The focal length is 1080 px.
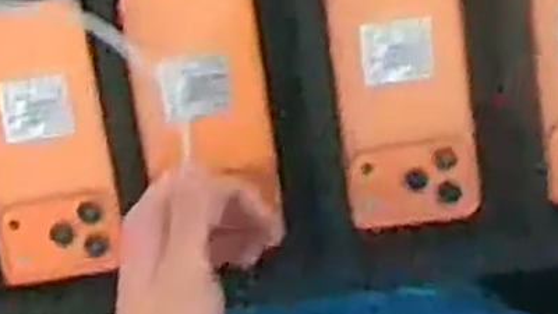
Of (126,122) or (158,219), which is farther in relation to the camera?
(126,122)

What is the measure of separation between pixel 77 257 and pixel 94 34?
0.13 m

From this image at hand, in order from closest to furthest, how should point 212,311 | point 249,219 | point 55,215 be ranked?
point 212,311 → point 249,219 → point 55,215

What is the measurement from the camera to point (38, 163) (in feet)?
2.09

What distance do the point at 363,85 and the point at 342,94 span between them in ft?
0.04

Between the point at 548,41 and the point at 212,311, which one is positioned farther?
the point at 548,41

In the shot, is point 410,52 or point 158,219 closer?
point 158,219

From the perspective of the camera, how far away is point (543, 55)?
2.075 ft

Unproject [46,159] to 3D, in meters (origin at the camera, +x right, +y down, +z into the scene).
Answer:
(-0.137, 0.002, 0.637)

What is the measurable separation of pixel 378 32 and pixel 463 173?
9.7 cm

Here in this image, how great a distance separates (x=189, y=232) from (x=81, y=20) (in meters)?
0.16

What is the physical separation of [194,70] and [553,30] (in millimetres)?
209

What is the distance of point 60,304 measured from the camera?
65.5cm

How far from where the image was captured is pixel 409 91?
2.084 ft

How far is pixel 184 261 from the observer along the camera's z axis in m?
0.54

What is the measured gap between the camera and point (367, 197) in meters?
0.64

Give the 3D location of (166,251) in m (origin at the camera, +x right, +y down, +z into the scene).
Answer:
(-0.056, 0.047, 0.538)

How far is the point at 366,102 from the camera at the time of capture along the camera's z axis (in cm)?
63.5

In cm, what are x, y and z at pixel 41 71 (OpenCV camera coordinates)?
(-14.0, -5.0, 63.2)

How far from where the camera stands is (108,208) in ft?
2.10

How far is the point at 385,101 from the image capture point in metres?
0.64

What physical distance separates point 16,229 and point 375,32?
0.24 m

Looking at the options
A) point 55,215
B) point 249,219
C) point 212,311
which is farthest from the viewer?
point 55,215
